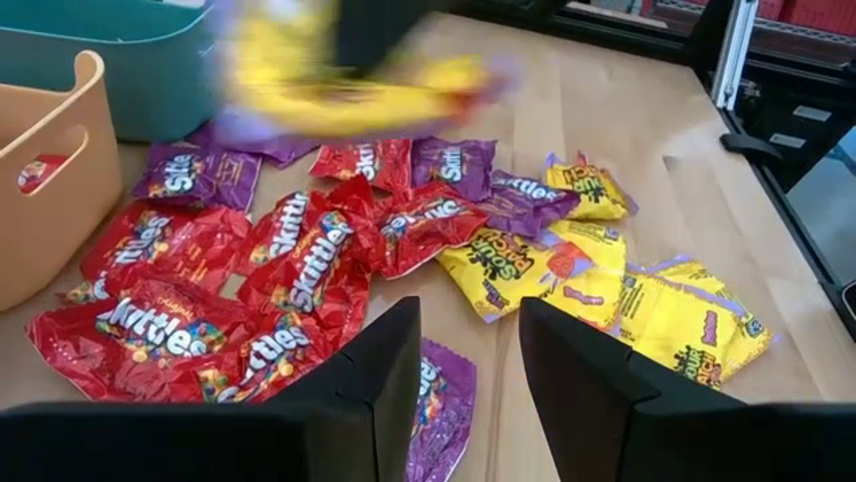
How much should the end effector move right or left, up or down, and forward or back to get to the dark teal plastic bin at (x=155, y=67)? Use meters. Left 0.180m; up 0.068m; forward 0.186m
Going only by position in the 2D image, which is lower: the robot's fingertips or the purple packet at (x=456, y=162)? The robot's fingertips
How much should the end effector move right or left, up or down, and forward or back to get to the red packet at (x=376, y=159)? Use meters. Left 0.049m; up 0.008m; forward 0.208m
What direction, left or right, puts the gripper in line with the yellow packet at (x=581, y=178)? Right
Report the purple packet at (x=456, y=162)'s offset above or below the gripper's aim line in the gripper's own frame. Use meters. Up 0.004m
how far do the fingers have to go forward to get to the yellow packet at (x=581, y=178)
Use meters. Approx. 0.223m
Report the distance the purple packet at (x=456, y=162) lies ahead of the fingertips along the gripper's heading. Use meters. Approx. 0.225m
